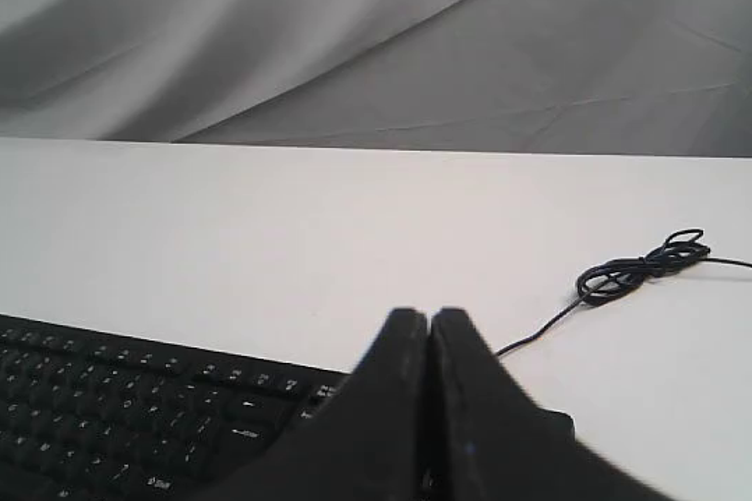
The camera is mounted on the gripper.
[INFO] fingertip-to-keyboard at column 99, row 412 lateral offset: 0.177 m left
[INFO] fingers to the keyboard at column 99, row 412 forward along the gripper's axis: 0.223 m
